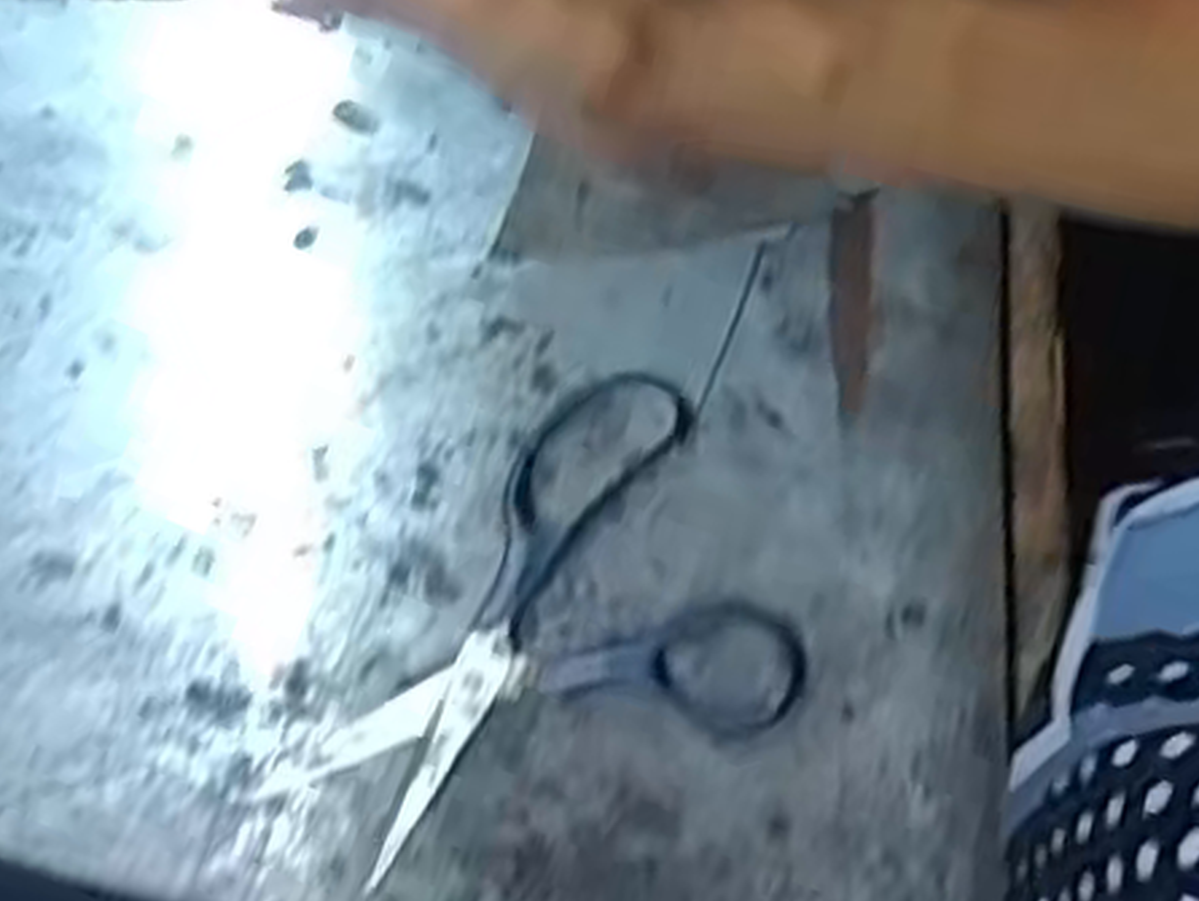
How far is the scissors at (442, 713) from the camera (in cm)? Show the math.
Edge pixels: (365, 879), (808, 667)
Physical span across the view: about 15.4 cm
Apparent span = sqrt((808 - 365)^2 + (879 - 667)^2) = 491 px
Focal length: about 1530 px
Depth = focal length * physical span / apparent span = 1530 * 15.4 / 491 = 48.0 cm
